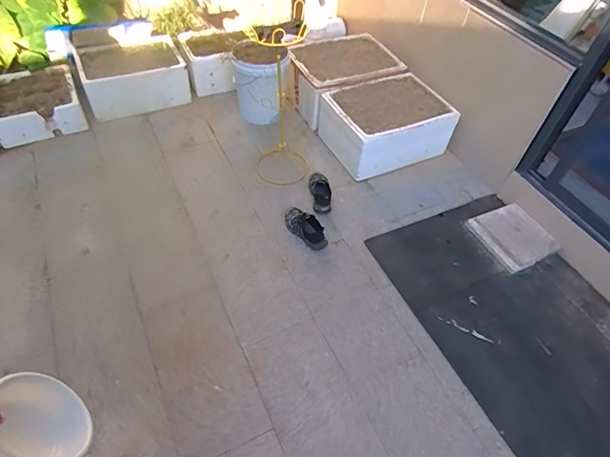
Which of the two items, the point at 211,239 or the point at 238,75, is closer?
the point at 211,239

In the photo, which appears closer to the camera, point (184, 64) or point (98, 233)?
point (98, 233)

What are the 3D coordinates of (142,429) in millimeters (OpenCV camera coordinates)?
(-520, 641, 1314)

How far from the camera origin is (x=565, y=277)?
1.812m

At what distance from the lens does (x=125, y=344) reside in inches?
55.49

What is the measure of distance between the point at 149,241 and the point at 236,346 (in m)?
0.646

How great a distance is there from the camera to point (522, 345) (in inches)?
62.63

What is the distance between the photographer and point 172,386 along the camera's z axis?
1.408m

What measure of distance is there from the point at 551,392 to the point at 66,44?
2.841 meters

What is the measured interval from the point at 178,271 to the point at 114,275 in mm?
253

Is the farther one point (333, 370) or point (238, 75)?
point (238, 75)

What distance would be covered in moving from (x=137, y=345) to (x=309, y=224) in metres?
0.827

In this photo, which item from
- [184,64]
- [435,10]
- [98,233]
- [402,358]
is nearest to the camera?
[402,358]

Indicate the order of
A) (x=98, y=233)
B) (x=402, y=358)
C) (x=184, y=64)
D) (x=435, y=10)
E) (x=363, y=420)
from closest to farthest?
(x=363, y=420), (x=402, y=358), (x=98, y=233), (x=435, y=10), (x=184, y=64)

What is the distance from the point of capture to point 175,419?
4.442 feet

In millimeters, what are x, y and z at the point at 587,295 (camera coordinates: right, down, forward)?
(1217, 287, 1766)

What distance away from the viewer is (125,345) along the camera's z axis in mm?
1408

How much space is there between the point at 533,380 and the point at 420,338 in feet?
1.358

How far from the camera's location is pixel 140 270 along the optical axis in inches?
67.52

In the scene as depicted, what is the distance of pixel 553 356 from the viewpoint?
1570mm

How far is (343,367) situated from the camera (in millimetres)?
1500

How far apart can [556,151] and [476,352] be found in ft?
3.317

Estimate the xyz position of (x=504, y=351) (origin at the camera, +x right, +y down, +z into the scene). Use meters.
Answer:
(0.759, 0.469, 1.558)
